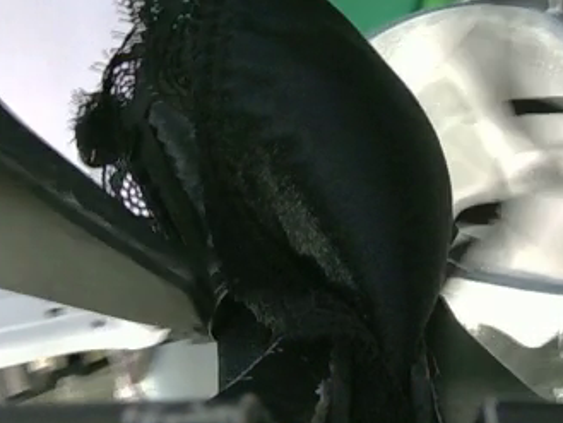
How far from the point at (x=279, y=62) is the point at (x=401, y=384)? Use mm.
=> About 58 millimeters.
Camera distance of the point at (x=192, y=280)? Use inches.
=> Its depth is about 4.3 inches.
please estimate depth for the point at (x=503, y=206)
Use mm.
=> 347 millimeters or so.
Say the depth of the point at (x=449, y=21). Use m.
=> The camera is 0.333 meters from the point at (x=449, y=21).
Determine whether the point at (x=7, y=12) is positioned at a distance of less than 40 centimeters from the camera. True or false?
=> false
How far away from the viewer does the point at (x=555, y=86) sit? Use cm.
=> Depth: 32.1 centimeters.
